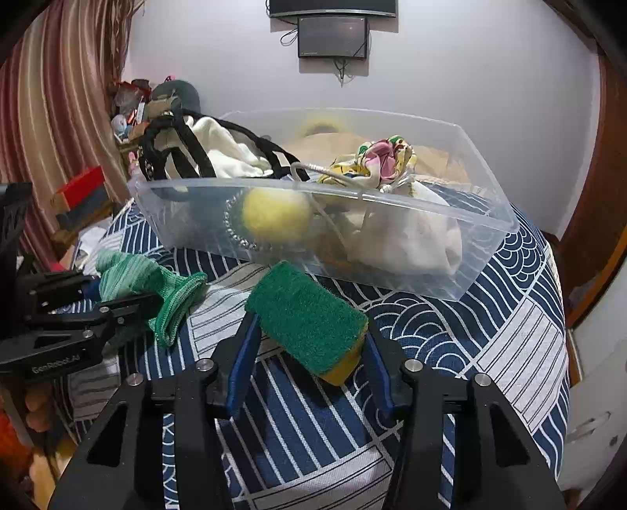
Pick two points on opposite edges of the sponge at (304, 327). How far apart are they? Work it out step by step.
Actual size ~ 3.4 cm
Edges: (288, 352), (329, 291)
Apparent size = sqrt((329 - 288)**2 + (352 - 291)**2) = 73 px
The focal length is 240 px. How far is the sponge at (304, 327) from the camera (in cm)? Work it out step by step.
Depth = focal length * actual size / apparent size = 240 * 3.4 / 73 = 11.2 cm
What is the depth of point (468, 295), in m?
0.140
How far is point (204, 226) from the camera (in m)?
0.165
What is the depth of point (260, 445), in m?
0.098
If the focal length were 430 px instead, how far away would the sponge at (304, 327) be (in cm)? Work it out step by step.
Depth = focal length * actual size / apparent size = 430 * 3.4 / 73 = 20.0 cm
